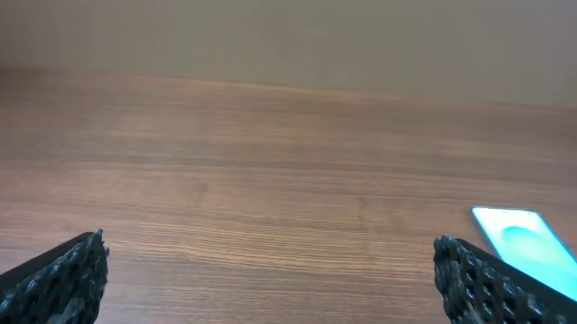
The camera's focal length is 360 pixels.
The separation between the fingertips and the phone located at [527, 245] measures 34.2 cm.
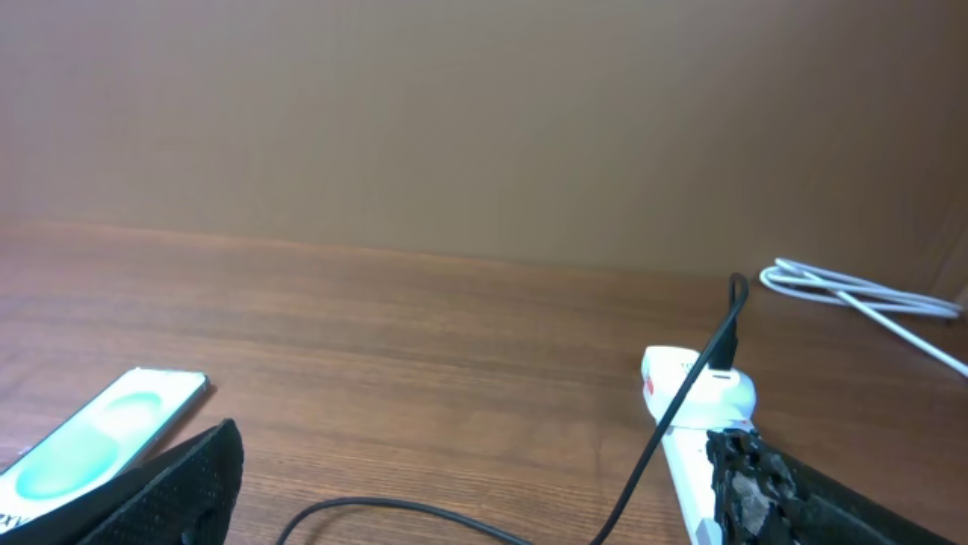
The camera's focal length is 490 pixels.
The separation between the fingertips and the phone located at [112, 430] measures 35.2 cm.
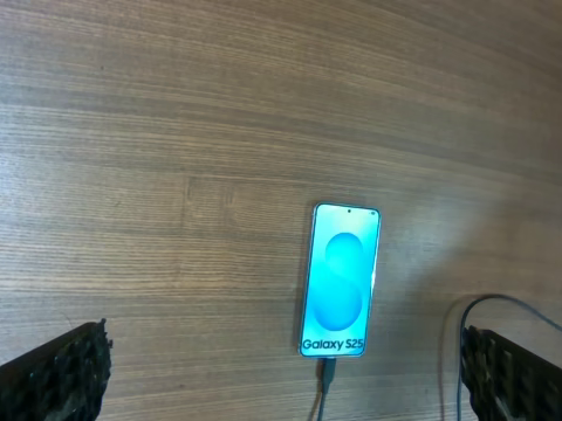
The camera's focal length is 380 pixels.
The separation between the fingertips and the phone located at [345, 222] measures 27.4 cm.
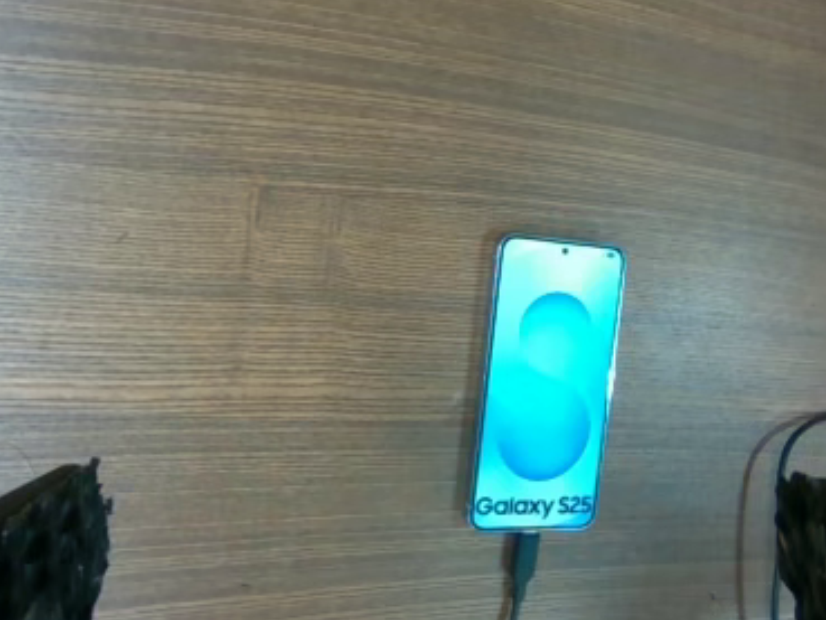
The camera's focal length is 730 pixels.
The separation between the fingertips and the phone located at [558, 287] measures 27.4 cm.
